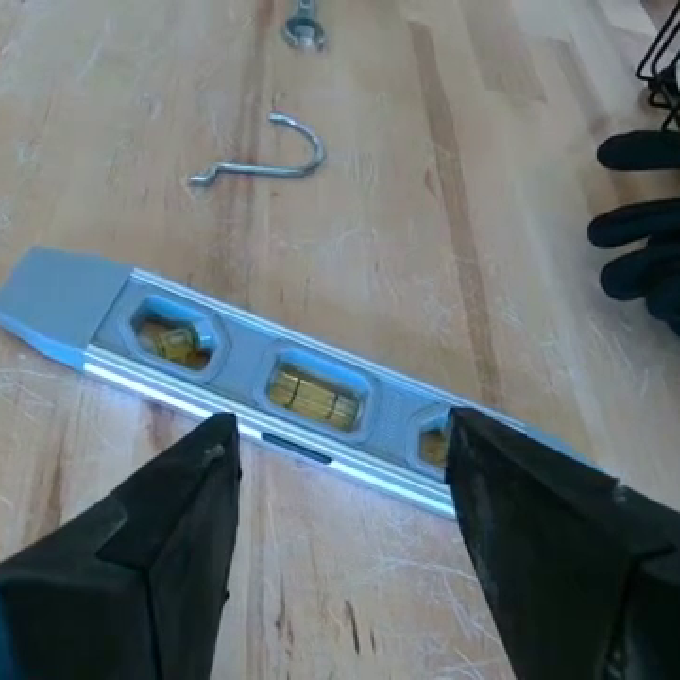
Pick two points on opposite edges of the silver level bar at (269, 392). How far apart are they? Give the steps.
Real span ≈ 4.2 cm
Edge pixels: (252, 437), (294, 331)
Span in the image = √((294 − 252)² + (437 − 331)²) = 114 px
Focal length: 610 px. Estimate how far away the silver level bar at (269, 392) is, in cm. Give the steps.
Depth = focal length × real span ÷ span in the image = 610 × 4.2 ÷ 114 = 22.5 cm
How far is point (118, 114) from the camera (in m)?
0.284
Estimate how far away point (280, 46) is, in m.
0.345
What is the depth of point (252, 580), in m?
0.186
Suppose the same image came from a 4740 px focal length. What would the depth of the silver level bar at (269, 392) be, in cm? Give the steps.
Depth = focal length × real span ÷ span in the image = 4740 × 4.2 ÷ 114 = 174.6 cm
